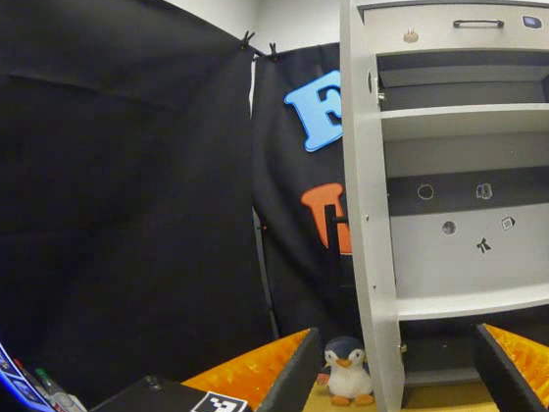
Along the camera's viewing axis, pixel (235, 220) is 129.6 cm out.
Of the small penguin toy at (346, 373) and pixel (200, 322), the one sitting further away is pixel (200, 322).
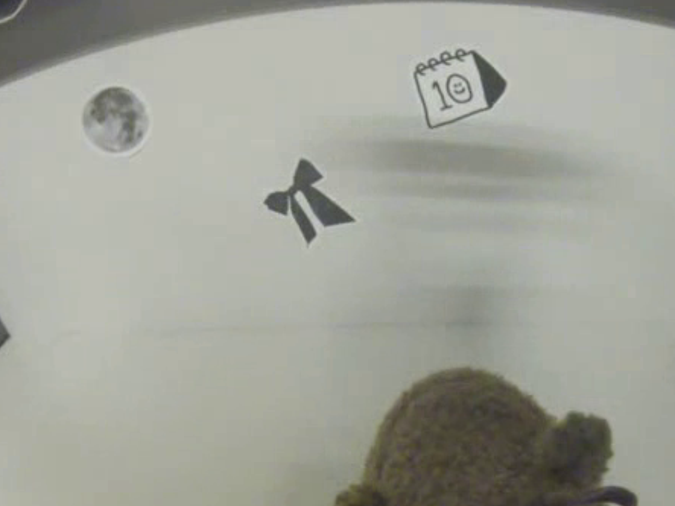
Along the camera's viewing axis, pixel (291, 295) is 28.1 cm out.
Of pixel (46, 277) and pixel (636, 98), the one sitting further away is pixel (46, 277).
